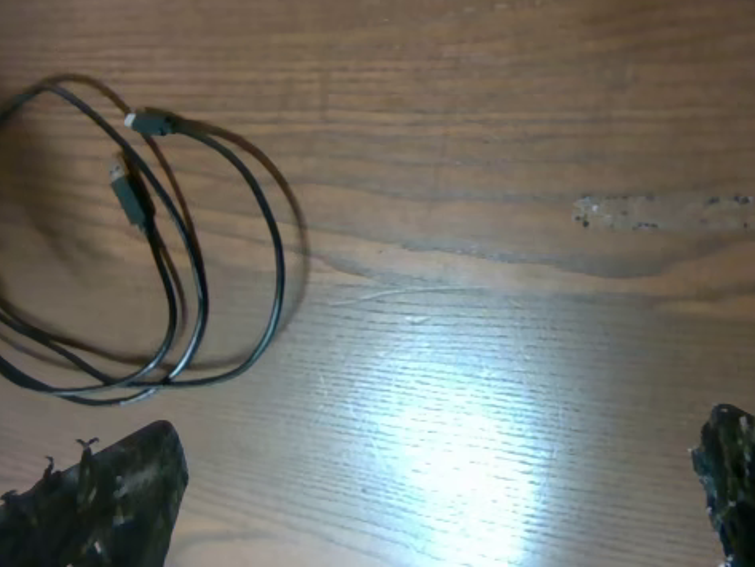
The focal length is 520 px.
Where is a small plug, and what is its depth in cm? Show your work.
Position in the image: (128, 184)
Edges: (114, 159), (147, 223)
Size in the image = sqrt((147 - 114)^2 + (223 - 159)^2) = 72 px
Physical size: about 4.4 cm
Depth = focal length * physical size / size in the image = 520 * 4.4 / 72 = 31.8 cm
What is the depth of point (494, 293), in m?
0.26
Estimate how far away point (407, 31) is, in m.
0.25
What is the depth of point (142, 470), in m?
0.08
